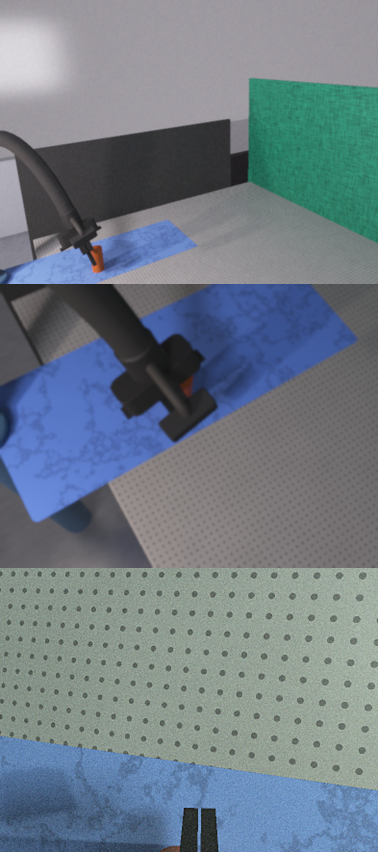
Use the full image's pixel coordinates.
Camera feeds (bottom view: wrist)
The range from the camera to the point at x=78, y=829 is 187 millimetres.
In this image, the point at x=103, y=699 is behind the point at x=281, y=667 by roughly 28 millimetres.
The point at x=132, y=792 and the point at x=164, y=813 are 22 millimetres apart.
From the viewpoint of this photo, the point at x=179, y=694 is 171 millimetres away.
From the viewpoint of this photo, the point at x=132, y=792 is 177 millimetres away.
